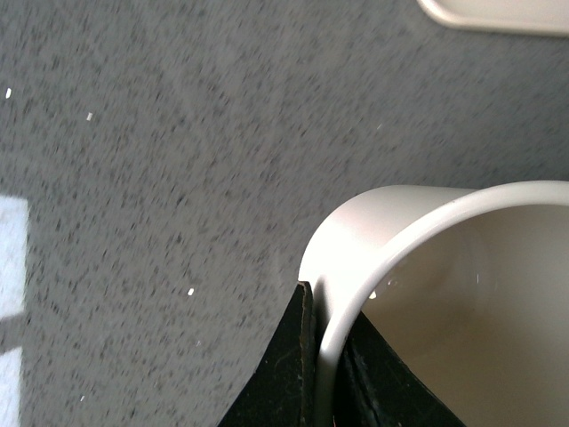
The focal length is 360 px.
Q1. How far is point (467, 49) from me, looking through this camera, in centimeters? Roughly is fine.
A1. 25 cm

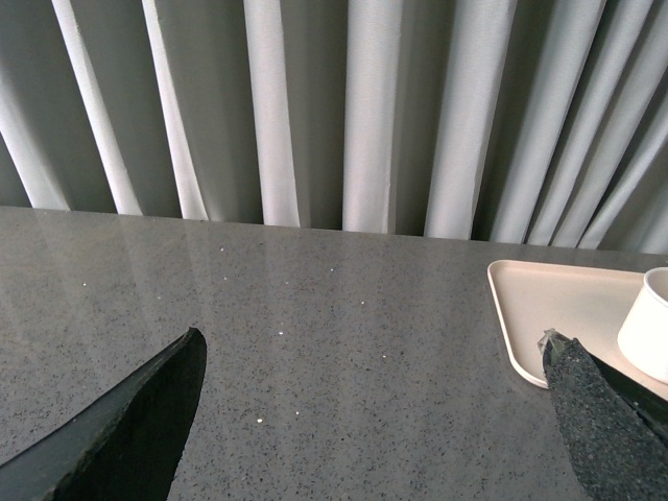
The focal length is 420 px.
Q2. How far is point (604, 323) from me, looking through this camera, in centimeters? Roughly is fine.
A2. 49 cm

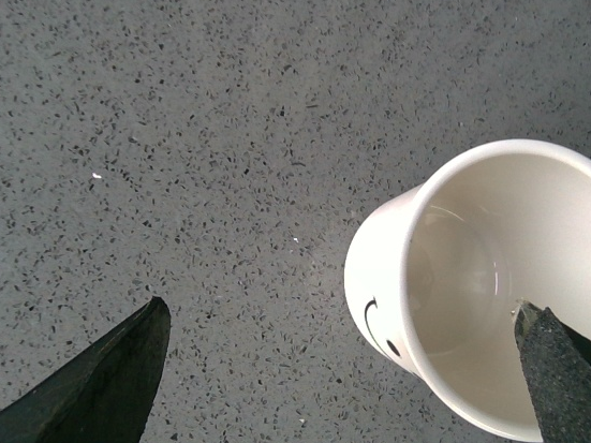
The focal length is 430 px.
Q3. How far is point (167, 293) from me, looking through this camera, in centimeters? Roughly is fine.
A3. 20 cm

